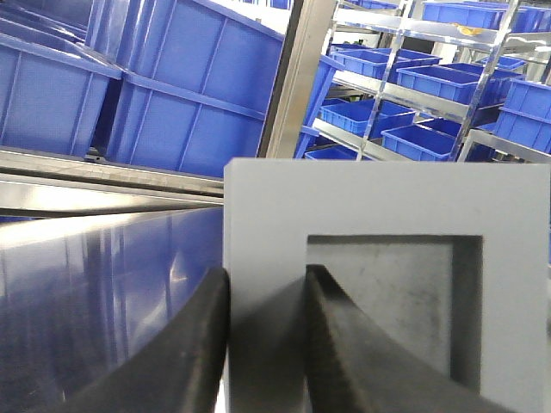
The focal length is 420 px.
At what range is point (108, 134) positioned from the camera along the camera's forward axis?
0.769 m

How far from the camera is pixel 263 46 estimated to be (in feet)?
2.705

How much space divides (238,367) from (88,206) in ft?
2.051

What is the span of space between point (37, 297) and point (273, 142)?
49.4 cm

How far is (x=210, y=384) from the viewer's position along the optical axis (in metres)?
0.083

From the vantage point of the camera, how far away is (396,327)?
124 mm

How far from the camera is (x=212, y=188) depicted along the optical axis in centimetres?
82.8

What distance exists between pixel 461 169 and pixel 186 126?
0.728 m

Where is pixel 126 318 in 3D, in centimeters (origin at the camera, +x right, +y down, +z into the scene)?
(-15.0, 13.9, 45.7)

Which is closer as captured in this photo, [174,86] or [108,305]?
[108,305]

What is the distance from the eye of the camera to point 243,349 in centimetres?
11.1

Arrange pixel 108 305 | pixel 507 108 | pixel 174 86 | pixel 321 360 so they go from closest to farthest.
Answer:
pixel 321 360 → pixel 108 305 → pixel 174 86 → pixel 507 108

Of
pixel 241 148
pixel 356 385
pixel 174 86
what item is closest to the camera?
pixel 356 385

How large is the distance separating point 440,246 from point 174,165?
743 millimetres

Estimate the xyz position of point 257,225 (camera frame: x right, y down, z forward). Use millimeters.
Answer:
(-2, 9, 108)

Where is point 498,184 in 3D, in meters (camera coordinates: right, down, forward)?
(0.061, -0.001, 0.114)

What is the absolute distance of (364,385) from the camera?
0.217 feet

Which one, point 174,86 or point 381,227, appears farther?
point 174,86

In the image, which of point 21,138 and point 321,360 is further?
point 21,138

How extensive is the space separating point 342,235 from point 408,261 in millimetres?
23

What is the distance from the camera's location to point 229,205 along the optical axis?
109 millimetres

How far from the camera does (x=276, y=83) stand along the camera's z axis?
794 millimetres

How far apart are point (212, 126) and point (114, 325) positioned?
0.474 meters
